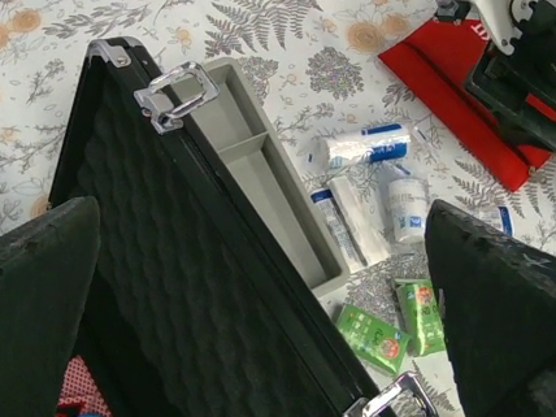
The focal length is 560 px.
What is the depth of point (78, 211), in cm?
13.3
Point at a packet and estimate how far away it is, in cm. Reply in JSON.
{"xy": [413, 289], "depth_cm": 47.1}
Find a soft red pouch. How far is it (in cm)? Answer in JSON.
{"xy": [433, 59], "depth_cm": 57.0}
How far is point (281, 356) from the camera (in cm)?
27.8
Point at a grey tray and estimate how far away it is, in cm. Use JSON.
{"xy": [233, 122], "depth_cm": 54.2}
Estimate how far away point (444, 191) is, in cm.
53.4
